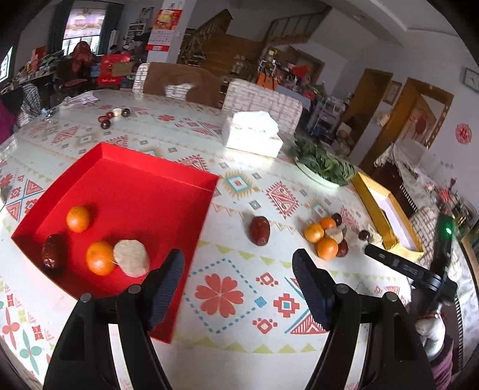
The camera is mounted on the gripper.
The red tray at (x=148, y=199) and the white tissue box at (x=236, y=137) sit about 25.0 cm from each other.
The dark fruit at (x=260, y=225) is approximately 2.9 cm in width.
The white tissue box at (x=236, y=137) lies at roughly 40.6 cm from the camera.
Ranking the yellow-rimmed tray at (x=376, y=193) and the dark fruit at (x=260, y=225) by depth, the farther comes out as the yellow-rimmed tray.
